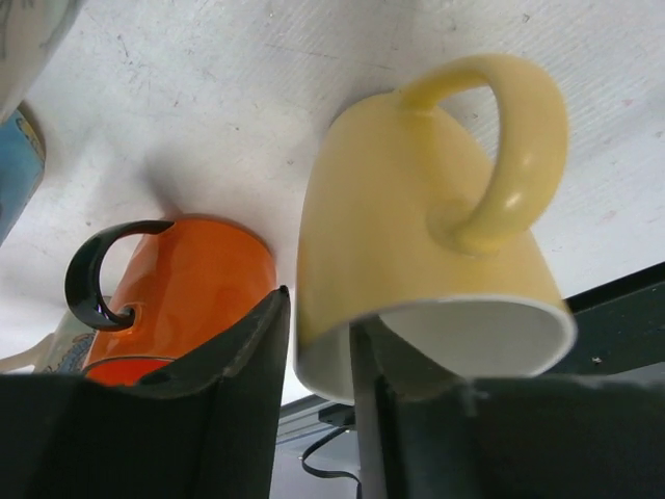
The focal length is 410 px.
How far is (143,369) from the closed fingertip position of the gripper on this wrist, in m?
0.082

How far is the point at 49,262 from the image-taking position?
0.841 feet

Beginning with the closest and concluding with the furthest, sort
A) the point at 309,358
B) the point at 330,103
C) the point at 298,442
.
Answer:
1. the point at 309,358
2. the point at 330,103
3. the point at 298,442

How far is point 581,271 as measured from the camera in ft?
0.843

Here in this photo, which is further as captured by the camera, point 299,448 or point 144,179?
point 299,448

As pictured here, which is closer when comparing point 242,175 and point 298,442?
point 242,175

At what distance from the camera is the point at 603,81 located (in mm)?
158

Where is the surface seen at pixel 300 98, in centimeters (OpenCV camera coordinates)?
(-1.2, -6.4, 16.6)

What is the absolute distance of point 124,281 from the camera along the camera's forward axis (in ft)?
0.655

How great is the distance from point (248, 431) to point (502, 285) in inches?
2.44

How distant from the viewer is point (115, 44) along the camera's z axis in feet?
0.492

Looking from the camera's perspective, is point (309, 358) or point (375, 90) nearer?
point (309, 358)

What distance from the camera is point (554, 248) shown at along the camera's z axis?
0.786 feet

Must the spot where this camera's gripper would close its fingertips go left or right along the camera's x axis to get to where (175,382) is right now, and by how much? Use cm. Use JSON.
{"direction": "left", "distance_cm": 2.2}

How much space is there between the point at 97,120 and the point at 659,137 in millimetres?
246

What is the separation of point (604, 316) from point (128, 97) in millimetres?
332

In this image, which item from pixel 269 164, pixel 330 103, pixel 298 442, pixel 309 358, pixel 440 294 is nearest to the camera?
pixel 440 294

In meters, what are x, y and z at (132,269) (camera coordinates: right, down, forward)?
(-0.098, 0.008, 0.202)

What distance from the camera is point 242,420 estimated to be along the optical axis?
0.076 meters

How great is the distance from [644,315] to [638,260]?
73 millimetres

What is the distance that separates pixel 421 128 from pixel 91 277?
0.437 feet

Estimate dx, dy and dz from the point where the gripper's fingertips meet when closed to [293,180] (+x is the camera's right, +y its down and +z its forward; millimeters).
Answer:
(-13, -53, 52)

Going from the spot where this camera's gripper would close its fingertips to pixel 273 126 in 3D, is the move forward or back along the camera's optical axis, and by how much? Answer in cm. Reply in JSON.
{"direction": "forward", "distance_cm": 2.8}

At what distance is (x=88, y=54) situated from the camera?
15.3 cm

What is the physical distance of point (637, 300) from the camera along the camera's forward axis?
11.06 inches

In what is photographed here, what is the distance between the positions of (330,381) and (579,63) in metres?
0.149

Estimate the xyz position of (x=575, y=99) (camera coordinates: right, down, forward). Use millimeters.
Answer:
(100, -63, 165)
